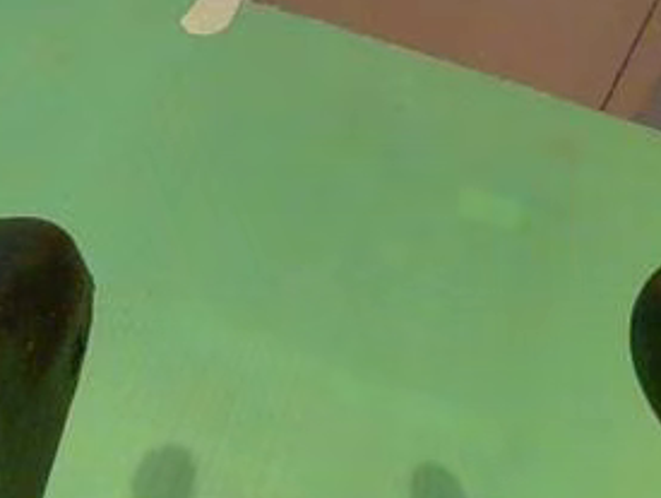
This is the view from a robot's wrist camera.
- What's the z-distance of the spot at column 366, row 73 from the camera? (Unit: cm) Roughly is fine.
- It's 39 centimeters away.
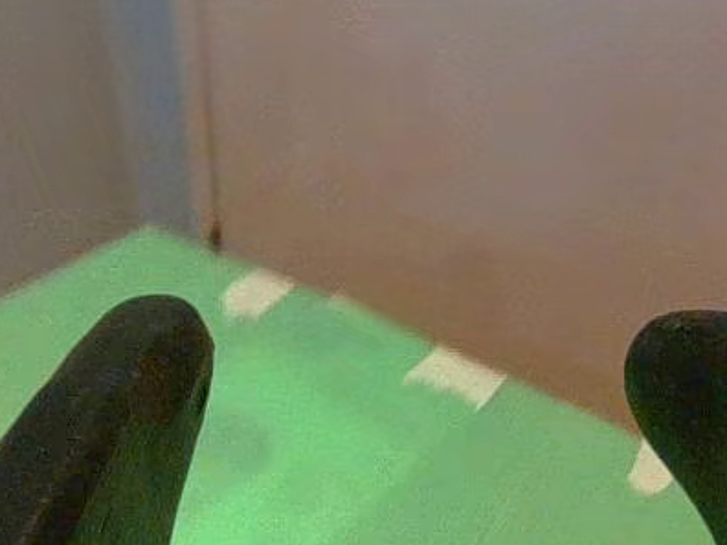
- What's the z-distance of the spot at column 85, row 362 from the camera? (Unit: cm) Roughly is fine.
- It's 8 centimeters away.
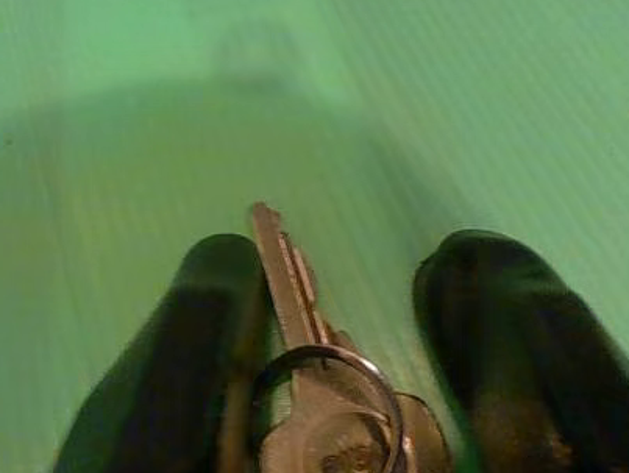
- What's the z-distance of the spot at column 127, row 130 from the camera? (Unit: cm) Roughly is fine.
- It's 12 centimeters away.
